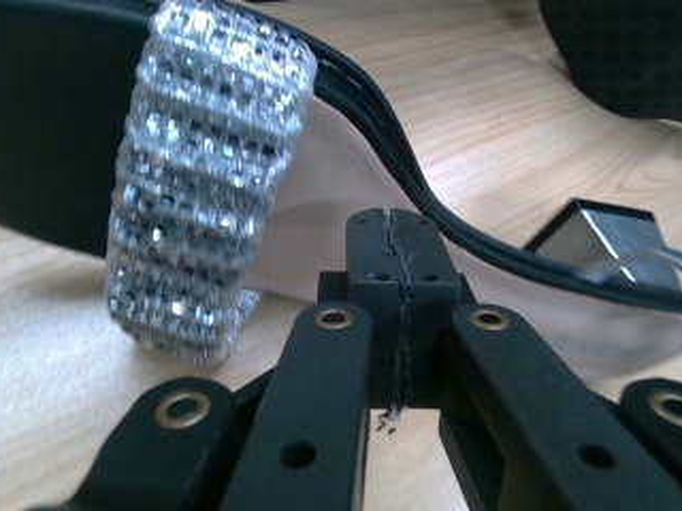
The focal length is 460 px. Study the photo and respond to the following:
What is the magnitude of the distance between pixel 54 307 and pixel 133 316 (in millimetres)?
62

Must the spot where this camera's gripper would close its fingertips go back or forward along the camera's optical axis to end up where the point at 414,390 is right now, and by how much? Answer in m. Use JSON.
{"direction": "back", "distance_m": 0.020}

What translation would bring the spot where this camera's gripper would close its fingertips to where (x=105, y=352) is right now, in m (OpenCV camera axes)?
(-0.082, 0.035, 0.040)

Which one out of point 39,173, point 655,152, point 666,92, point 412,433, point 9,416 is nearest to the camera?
point 39,173

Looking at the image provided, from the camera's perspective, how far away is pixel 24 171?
0.108 meters

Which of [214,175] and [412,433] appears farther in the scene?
[412,433]

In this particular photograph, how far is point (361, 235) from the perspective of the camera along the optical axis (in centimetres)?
10.3

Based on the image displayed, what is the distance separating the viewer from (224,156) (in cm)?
8.4

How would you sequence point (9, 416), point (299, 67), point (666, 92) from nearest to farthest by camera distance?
point (299, 67), point (9, 416), point (666, 92)

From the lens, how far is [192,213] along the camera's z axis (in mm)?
89

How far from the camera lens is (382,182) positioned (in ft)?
0.388

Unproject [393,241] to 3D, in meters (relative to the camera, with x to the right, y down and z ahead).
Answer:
(0.011, -0.003, 0.101)

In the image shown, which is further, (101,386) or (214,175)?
(101,386)

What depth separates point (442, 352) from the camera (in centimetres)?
8.3

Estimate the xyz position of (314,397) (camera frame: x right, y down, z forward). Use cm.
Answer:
(-0.3, 1.8, 6.0)

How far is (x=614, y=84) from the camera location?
0.275m

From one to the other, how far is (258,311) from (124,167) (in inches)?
3.58

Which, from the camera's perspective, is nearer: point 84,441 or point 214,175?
point 214,175

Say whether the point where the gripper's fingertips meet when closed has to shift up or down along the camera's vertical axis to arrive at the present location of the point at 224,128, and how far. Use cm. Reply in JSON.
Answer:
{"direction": "up", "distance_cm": 1.8}

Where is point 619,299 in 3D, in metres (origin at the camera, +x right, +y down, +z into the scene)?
(0.097, 0.015, 0.157)

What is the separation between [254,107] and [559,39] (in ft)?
0.857

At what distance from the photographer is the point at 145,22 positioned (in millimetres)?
84

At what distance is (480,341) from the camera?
0.232 feet

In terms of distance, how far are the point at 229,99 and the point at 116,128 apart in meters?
0.033

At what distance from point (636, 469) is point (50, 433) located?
0.147 meters

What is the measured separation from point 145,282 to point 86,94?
0.130 feet

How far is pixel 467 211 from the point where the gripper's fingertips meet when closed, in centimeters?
12.5
